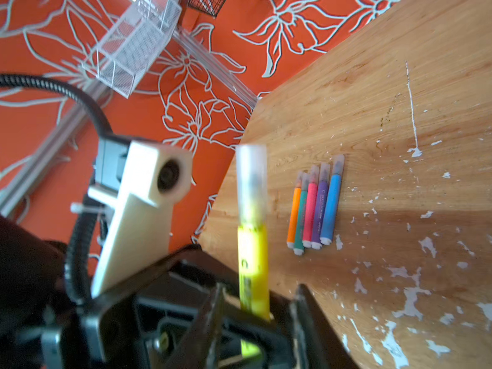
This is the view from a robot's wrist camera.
Query: If I poke the right side of the purple pen at (325,167), as seen in the image, does it move closer to the yellow pen at (250,266)?
Result: Yes
Query: Tearing strips off a print of this image starting at its top, which of the orange pen at (298,180) or the yellow pen at (250,266) is torn away first?
Result: The orange pen
Query: If the yellow pen at (250,266) is going to bump into the purple pen at (325,167) by moving sideways, it has to move which way in the picture, left or right?
Result: Right
Query: In a camera frame with z pointing forward, is the z-offset from the yellow pen at (250,266) to the purple pen at (325,167) positive or negative?
Result: Positive
Query: If the camera were focused on the yellow pen at (250,266), would switching to the orange pen at (298,180) mean focusing farther away?
Result: Yes
